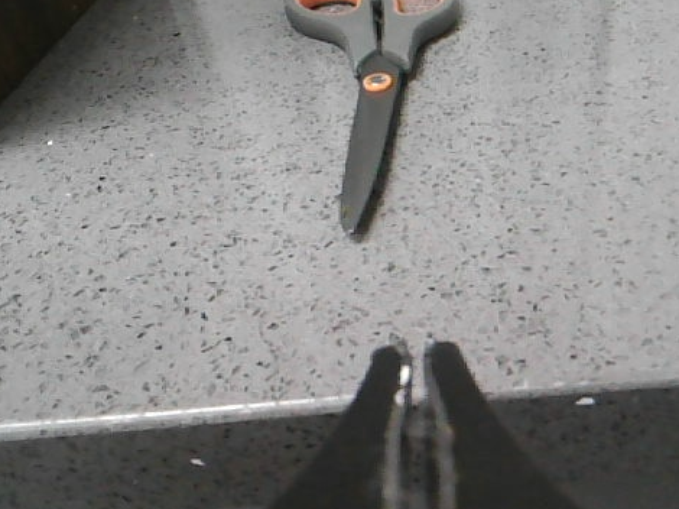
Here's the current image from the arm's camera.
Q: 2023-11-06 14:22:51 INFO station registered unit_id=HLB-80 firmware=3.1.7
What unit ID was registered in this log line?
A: The registered unit ID is HLB-80.
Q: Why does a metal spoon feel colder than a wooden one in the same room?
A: Metal conducts heat away from your hand faster than wood does, so it feels colder even at the same temperature.
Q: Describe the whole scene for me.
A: A pair of scissors lies closed on a pale grey speckled surface, with its blades pointing toward the camera. Dark gripper fingers reach in from the bottom, near the front edge of the surface. Something dark brown shows in the top left corner.
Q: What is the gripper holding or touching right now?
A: The gripper doesn't appear to be holding anything.
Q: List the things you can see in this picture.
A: Scissors, a speckled counter, gripper fingers, a dark brown object in the corner
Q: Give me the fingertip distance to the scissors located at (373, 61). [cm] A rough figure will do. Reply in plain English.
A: The straight-line distance between the gripper tips and the scissors located at (373, 61) is 19cm.
